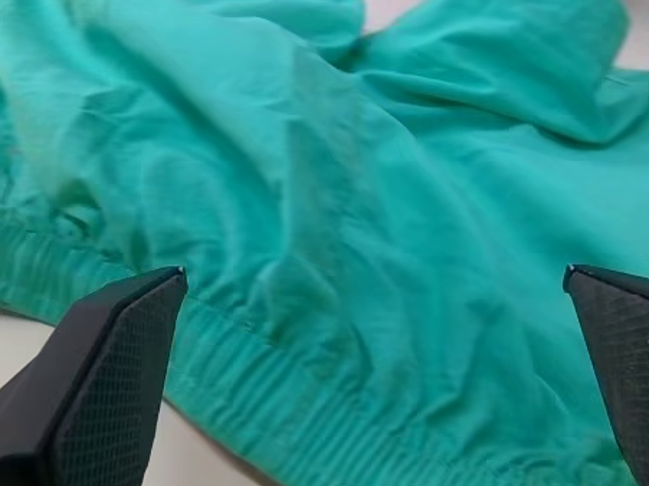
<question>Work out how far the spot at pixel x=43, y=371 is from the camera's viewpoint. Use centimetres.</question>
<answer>6.5</answer>
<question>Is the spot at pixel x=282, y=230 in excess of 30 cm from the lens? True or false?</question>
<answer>false</answer>
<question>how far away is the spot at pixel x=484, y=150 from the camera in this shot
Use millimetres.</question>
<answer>258</answer>
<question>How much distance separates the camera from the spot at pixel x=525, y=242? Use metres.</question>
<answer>0.215</answer>
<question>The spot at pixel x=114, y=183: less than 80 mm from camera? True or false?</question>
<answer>false</answer>
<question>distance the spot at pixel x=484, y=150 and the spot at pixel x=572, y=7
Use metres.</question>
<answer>0.095</answer>
